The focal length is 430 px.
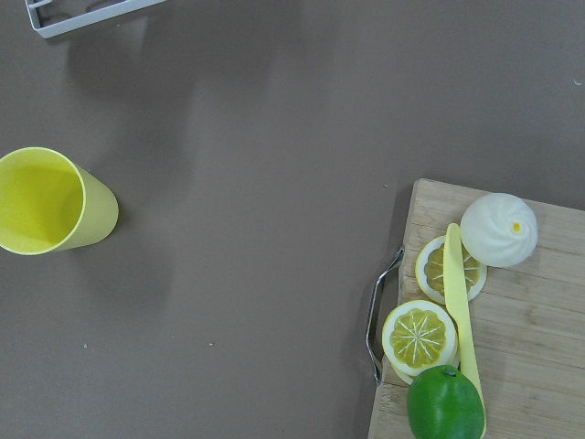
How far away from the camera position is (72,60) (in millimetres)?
390

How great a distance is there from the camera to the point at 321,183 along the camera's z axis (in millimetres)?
377

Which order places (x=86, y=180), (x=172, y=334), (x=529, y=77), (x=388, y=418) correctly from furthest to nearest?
(x=529, y=77) → (x=172, y=334) → (x=388, y=418) → (x=86, y=180)

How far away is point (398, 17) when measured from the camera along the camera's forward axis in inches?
15.50

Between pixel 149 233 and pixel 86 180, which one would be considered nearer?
pixel 86 180

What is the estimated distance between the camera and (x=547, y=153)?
380 mm

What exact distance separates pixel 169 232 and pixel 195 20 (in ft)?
0.651

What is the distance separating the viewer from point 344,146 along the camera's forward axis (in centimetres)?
38.0

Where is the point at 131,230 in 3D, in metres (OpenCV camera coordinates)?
(-0.142, 0.007, 0.373)

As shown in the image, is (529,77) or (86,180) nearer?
(86,180)

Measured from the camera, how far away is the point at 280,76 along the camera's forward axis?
15.27 inches

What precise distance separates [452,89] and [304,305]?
0.772 feet

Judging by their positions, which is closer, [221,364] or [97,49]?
[221,364]

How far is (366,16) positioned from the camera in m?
0.394

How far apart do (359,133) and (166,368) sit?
10.39 inches

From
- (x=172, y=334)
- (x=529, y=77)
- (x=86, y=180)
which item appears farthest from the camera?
(x=529, y=77)

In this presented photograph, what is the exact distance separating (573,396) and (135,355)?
14.39 inches

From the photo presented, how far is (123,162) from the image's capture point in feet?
1.244

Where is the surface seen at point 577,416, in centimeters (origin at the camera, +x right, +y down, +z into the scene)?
(23.3, 15.9, 34.6)

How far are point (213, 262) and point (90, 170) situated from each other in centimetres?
13.8

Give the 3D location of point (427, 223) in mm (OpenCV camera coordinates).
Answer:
(113, 1, 358)

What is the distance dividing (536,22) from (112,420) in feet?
1.694

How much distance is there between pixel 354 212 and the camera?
0.374 meters
